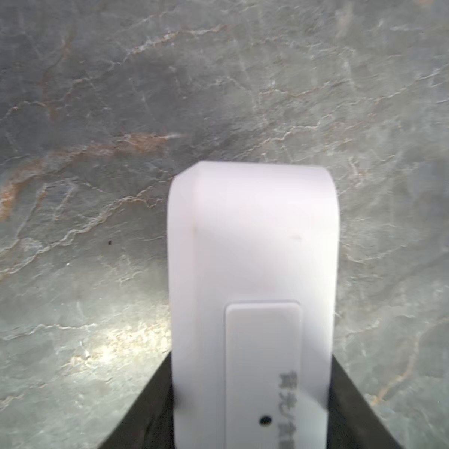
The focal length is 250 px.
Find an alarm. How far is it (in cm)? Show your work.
Pixel: (252, 248)
Edges: (170, 305), (335, 305)
Span in pixels = 335 - 170 = 165 px
Actual span ≈ 3.9 cm
Depth = focal length × actual span / span in pixels = 250 × 3.9 / 165 = 5.9 cm
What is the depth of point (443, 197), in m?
0.224
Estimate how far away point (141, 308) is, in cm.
16.2
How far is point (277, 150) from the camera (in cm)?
17.7
